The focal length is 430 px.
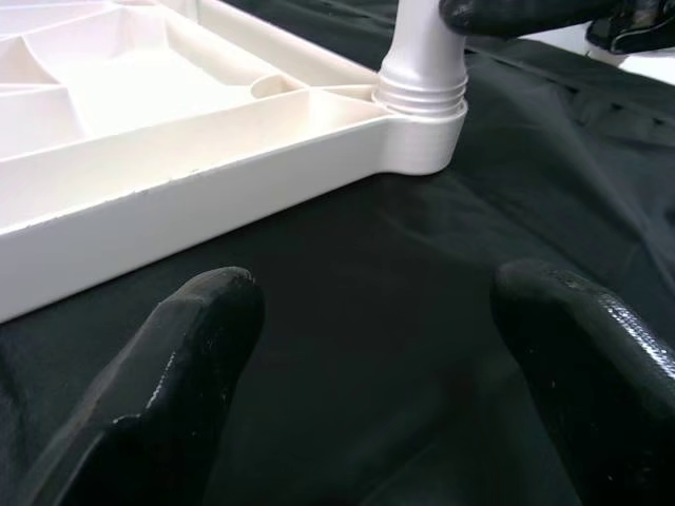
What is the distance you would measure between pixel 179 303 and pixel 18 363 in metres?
0.12

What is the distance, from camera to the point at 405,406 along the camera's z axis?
158 millimetres

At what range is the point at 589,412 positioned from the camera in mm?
67

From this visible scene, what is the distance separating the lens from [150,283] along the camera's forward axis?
17.9cm

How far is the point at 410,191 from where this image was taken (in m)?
0.26

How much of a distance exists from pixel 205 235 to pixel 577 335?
160mm

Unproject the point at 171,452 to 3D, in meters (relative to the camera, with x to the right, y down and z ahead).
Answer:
(-0.024, 0.029, 0.061)

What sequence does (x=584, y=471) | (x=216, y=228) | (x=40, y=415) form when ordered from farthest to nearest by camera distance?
(x=216, y=228), (x=40, y=415), (x=584, y=471)

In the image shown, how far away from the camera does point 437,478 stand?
14.2 cm

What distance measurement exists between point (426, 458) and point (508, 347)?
74mm

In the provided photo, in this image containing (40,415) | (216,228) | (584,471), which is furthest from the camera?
(216,228)

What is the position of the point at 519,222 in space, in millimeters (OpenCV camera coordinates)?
(99, -16, 240)

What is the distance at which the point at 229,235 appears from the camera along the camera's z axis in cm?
20.8

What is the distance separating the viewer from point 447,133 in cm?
24.5

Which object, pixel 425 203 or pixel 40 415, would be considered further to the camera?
pixel 425 203

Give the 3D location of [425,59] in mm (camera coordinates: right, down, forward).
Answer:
(43, -99, 221)

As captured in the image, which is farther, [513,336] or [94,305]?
[94,305]

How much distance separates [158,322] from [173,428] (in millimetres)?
17

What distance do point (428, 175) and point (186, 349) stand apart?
228 millimetres

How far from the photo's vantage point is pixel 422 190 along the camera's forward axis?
10.15 inches

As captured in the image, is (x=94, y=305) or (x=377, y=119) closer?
(x=94, y=305)

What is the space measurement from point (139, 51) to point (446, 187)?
25.7 centimetres

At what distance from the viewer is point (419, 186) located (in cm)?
26.0
